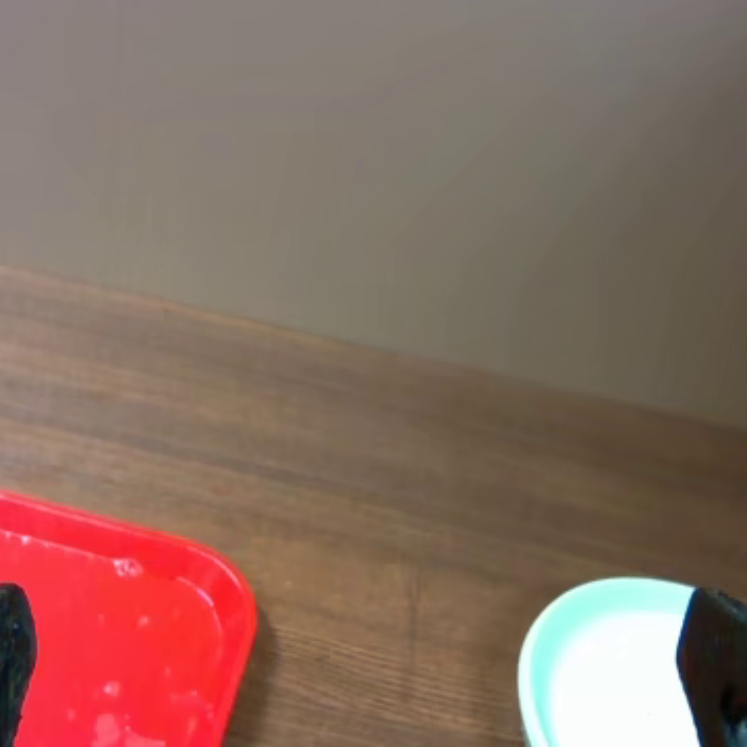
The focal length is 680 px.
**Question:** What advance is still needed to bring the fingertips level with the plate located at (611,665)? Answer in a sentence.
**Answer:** The remaining forward travel before the fingers are even with the plate located at (611,665) is 17.7 centimeters.

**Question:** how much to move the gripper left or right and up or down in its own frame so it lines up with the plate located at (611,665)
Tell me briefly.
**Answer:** Shift 12.8 centimeters to the right and 20.6 centimeters down.

